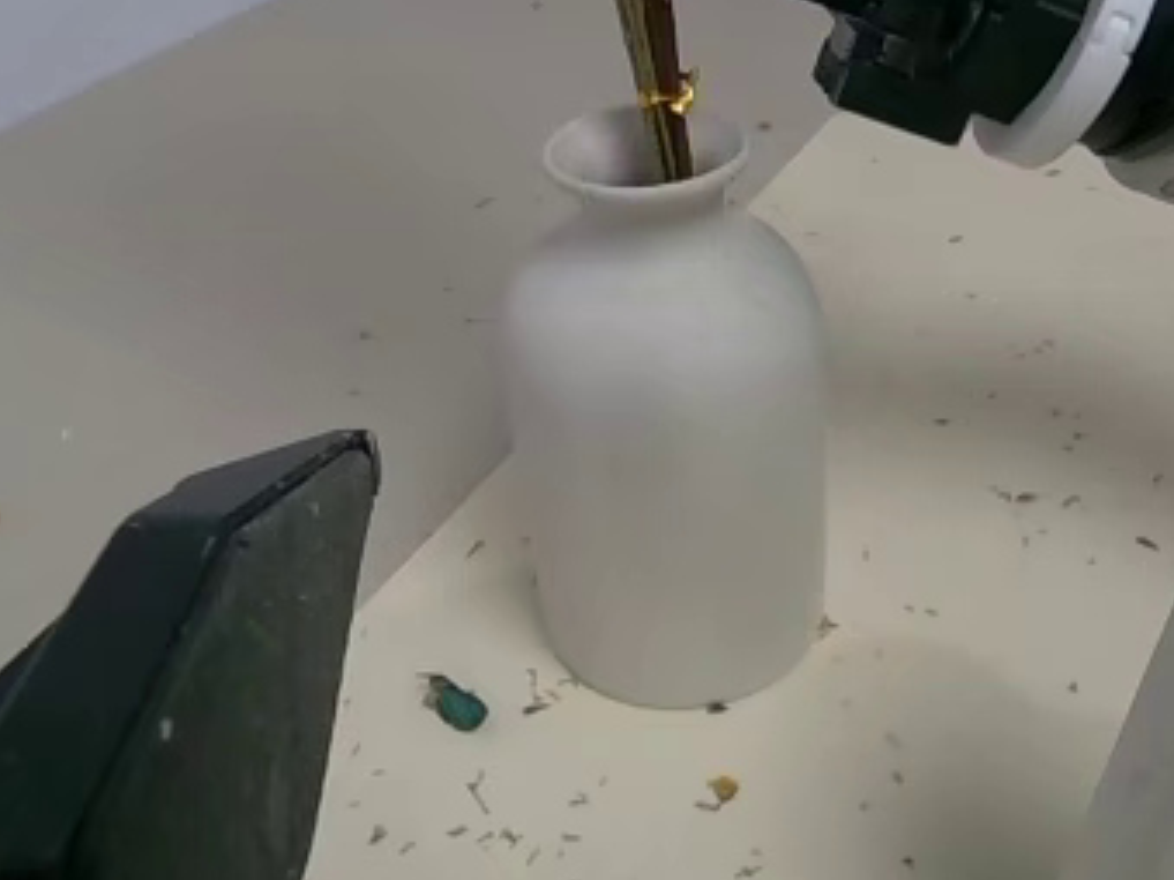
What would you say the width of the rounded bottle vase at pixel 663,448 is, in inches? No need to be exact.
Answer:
About 3 inches, judging by the image.
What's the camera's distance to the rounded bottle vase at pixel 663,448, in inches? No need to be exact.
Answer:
Roughly 12 inches.
